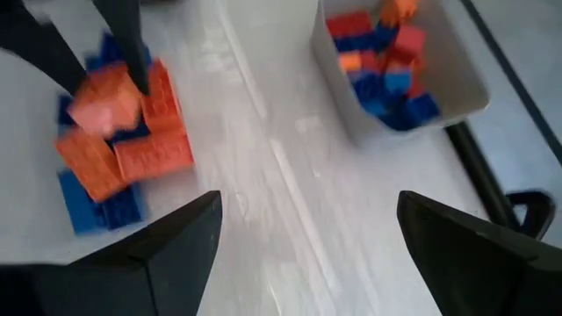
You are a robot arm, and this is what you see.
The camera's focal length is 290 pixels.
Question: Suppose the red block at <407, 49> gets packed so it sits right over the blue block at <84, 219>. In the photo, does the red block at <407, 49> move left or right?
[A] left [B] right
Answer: [A]

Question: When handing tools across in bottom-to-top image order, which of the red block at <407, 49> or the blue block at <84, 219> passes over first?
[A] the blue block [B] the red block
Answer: [A]

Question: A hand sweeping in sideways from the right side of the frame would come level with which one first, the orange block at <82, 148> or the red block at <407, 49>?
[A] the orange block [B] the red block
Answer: [B]

